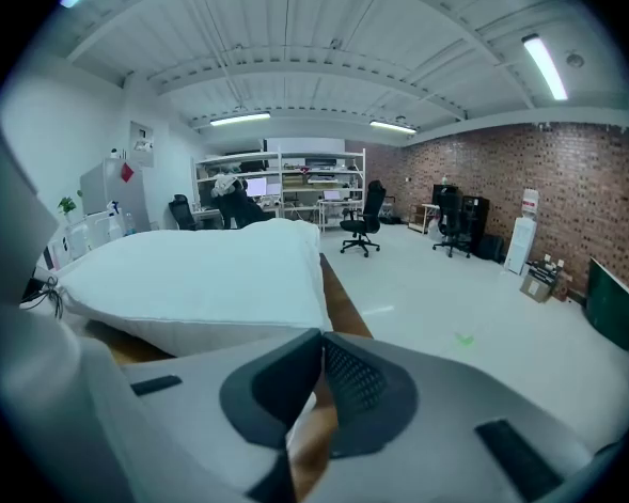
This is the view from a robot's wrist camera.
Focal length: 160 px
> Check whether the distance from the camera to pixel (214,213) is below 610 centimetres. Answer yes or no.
yes
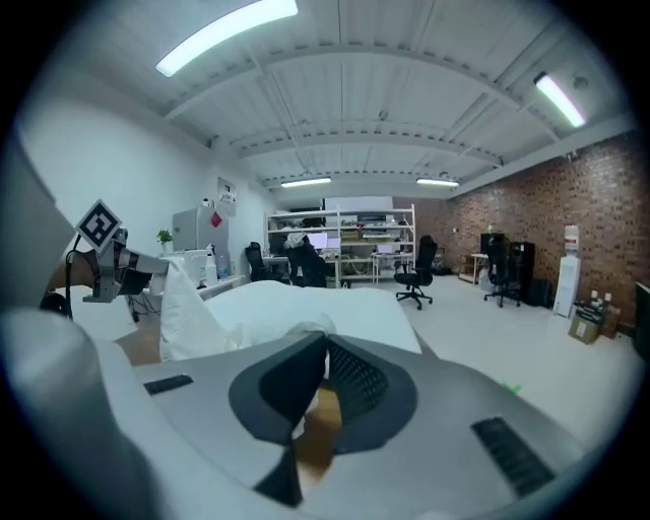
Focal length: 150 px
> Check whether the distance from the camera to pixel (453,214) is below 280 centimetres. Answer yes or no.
no
